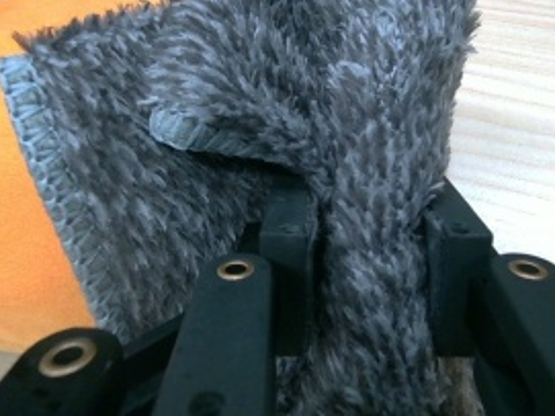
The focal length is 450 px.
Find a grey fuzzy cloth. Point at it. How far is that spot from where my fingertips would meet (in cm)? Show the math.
Where the fingertips would meet: at (351, 204), depth ≈ 11.2 cm
Grey fuzzy cloth: at (291, 70), depth ≈ 9.3 cm
Ahead = object depth - fingertip depth = 9.3 - 11.2 = -1.9 cm
Right of the fingertips ≈ -1.4 cm
Down from the fingertips ≈ -2.9 cm
Distance = √(ahead² + right² + down²) = √((-1.9)² + (-1.4)² + (-2.9)²) = 3.7 cm
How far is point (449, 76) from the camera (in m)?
0.09
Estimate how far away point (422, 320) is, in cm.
7.9
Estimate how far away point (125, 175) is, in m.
0.09
